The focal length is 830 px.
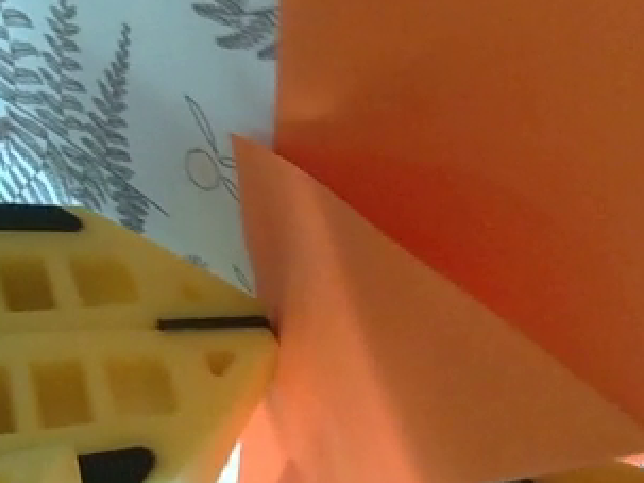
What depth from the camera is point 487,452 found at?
0.299 feet

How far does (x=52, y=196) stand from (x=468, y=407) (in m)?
0.126

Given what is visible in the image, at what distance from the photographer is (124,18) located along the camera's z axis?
0.151 m

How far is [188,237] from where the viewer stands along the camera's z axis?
0.161 metres

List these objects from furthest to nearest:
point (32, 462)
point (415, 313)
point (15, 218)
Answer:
point (15, 218) > point (415, 313) > point (32, 462)

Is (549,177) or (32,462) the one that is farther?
(549,177)

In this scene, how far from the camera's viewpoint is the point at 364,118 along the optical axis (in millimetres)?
122

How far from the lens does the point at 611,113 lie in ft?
0.323

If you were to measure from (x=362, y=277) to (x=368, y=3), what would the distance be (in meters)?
0.039

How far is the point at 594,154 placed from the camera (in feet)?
0.333

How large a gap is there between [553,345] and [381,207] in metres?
0.031

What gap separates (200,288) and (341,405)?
33mm

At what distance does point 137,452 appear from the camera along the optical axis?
0.111m

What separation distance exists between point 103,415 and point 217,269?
0.050 meters

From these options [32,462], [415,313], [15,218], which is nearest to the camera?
[32,462]

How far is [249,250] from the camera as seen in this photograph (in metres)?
0.146

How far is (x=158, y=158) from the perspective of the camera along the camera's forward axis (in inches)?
6.24

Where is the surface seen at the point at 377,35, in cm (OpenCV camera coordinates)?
(0.8, -2.9, 11.6)

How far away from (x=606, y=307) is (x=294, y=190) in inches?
1.82

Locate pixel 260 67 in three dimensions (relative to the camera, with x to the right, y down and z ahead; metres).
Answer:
(-0.010, -0.028, 0.133)

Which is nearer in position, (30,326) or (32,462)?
(32,462)

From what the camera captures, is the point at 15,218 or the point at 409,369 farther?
the point at 15,218

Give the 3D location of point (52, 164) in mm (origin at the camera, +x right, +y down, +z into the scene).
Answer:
(-61, -17, 184)
